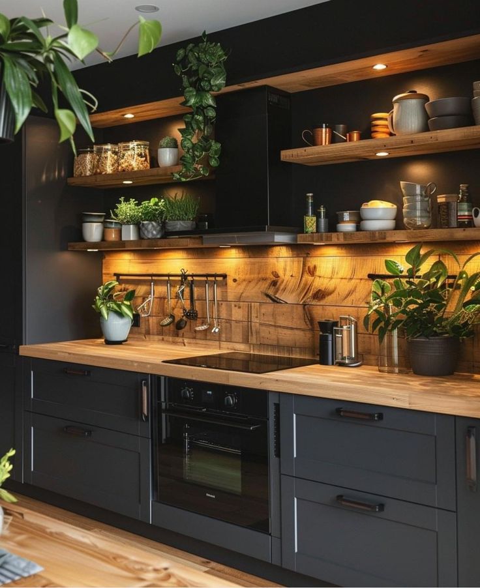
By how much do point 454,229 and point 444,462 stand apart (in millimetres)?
966

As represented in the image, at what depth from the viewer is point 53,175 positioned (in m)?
4.43

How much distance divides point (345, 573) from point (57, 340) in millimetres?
2425

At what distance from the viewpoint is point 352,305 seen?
11.5ft

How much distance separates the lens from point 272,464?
3051 millimetres

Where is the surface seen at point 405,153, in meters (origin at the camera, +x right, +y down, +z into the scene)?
(0.76, -0.65, 3.24)

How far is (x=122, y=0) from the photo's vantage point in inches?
134

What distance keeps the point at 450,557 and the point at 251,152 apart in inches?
82.1

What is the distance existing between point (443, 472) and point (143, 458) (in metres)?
1.63

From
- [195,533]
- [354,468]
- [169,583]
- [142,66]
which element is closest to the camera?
[169,583]

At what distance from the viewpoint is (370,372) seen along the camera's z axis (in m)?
3.17

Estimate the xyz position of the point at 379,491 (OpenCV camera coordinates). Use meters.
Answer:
(0.53, 0.76, 2.70)

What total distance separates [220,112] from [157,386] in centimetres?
147

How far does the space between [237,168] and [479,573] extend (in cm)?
218

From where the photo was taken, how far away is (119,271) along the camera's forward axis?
15.3 ft

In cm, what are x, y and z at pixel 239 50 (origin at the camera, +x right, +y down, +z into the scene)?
(-1, -127, 368)

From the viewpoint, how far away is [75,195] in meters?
4.57

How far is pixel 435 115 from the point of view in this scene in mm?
2986

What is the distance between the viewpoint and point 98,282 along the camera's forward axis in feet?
15.5

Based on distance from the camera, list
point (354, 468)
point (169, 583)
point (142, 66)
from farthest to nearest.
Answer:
point (142, 66) → point (354, 468) → point (169, 583)

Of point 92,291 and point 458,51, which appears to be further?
point 92,291

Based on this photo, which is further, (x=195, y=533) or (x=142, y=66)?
(x=142, y=66)

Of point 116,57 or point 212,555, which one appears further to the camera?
point 116,57
